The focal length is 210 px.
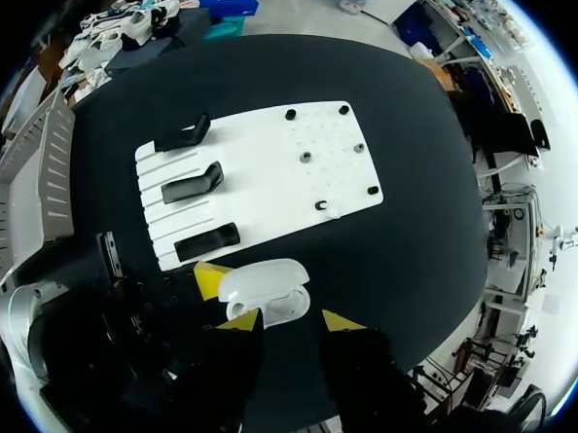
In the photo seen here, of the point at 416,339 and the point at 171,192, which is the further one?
the point at 416,339

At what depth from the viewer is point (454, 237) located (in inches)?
12.69

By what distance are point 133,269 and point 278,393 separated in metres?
0.271

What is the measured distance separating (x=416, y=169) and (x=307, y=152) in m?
0.211

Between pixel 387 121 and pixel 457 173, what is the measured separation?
0.732ft

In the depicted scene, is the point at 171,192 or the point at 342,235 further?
the point at 342,235

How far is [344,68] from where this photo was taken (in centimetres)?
28.0

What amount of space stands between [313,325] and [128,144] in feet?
1.140

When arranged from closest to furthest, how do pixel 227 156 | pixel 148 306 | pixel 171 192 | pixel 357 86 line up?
pixel 148 306 < pixel 171 192 < pixel 227 156 < pixel 357 86

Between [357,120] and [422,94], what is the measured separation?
0.800 ft

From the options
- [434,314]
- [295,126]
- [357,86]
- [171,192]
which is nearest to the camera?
[171,192]

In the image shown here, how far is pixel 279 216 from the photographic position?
231 millimetres

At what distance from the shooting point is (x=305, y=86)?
0.259 m

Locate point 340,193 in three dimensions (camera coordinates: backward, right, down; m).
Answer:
(-0.250, 0.064, -0.030)

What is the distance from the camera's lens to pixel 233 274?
9.7 cm

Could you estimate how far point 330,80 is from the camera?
0.270 meters

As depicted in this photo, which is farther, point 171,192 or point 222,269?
point 171,192

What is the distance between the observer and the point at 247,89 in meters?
0.239

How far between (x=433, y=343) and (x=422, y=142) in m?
0.427

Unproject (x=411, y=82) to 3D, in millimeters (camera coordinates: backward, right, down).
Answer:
(-325, 267, -307)

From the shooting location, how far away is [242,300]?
0.331 feet

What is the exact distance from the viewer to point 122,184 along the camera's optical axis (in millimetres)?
195

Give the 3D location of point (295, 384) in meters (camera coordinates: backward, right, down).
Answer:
(-0.230, 0.009, 0.250)
